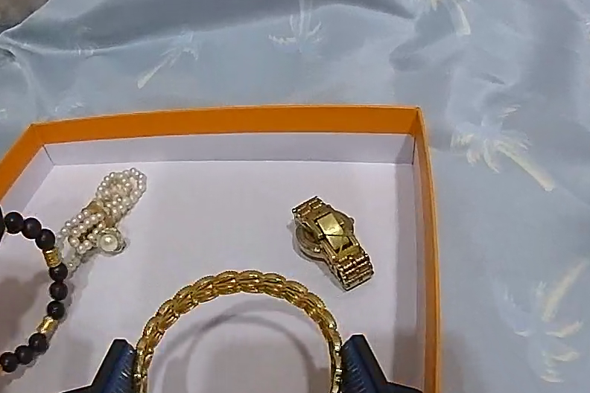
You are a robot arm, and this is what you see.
Which way, left or right, should the gold watch be dragged across the image to reach the box at (229, 119)?
Answer: Left.
Would the gold watch be too wide for fingers opened to 0.045 metres? Answer yes or no.
Answer: No.
Determine whether the box at (229, 119) is down or up from the gold watch in the image.
Answer: Up.
